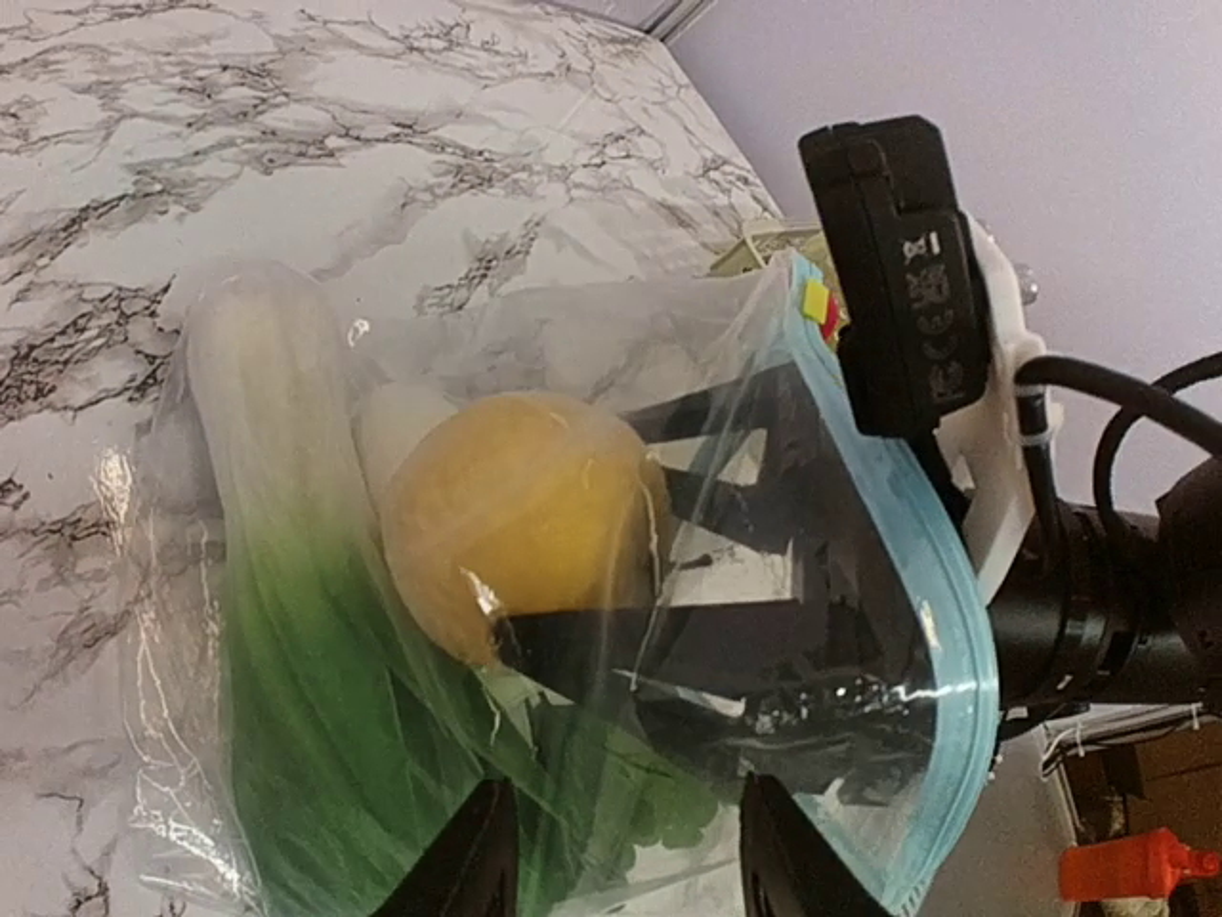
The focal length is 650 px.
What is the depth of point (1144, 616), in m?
0.12
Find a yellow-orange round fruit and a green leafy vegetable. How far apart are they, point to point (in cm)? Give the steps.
Yellow-orange round fruit: at (510, 514), depth ≈ 13.9 cm
Green leafy vegetable: at (316, 688), depth ≈ 15.5 cm
Offset across the image ≈ 7.7 cm
Depth offset = 15.5 - 13.9 = 1.6 cm
Total distance = sqrt(offset across the image^2 + depth offset^2) = sqrt(7.7^2 + 1.6^2) = 7.9 cm
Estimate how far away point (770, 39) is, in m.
0.61
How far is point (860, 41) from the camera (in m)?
0.56
